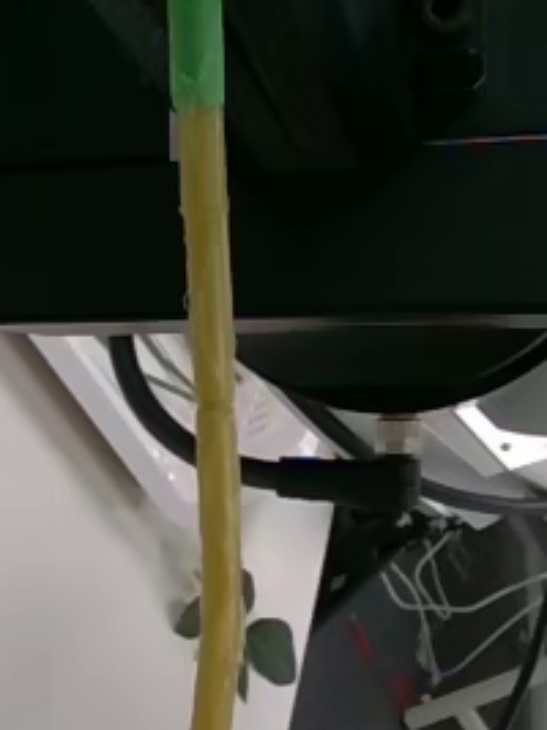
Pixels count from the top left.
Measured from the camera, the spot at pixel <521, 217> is 12.1 centimeters away.
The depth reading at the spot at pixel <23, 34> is 13.7 centimeters.
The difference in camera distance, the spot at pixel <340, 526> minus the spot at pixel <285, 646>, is 27.5 centimeters.
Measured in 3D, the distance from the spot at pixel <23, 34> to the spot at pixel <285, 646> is 69.8 centimeters.
